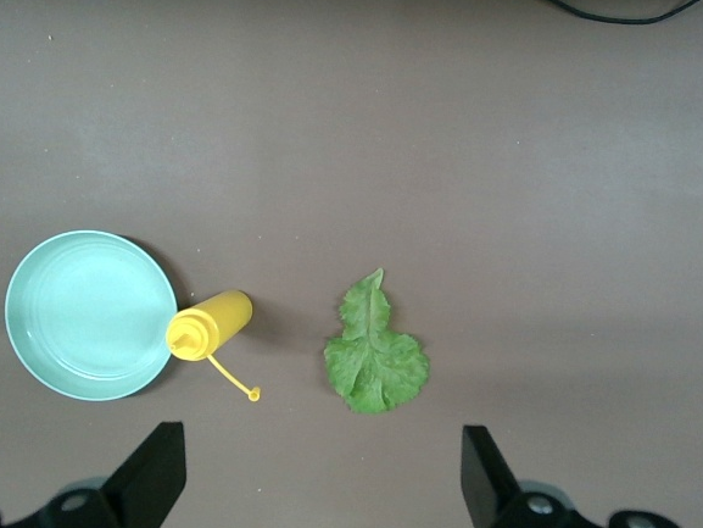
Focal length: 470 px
What's the camera depth reading for the green lettuce leaf at pixel x=375, y=360? [m] -> 0.553
Is the spot at x=163, y=156 nearer the camera than the yellow squeeze bottle at pixel x=210, y=324, or is it the reverse? -> yellow squeeze bottle at pixel x=210, y=324
How much distance separates the camera from the spot at x=9, y=267? [m] -> 0.563
Tell me the distance from the camera to the mint-green plate at pixel x=87, y=315. [m] -> 0.560
How much distance lies between the green lettuce leaf at pixel x=375, y=360 and the mint-green plate at pixel x=87, y=315, point to point? [m] -> 0.346
What's the depth of the spot at x=578, y=326 in this frame? [m] -> 0.553
Tell me the distance from the camera to the spot at x=3, y=276. [m] -> 0.564
For this image, determine the depth of the spot at x=390, y=16. [m] -> 0.524
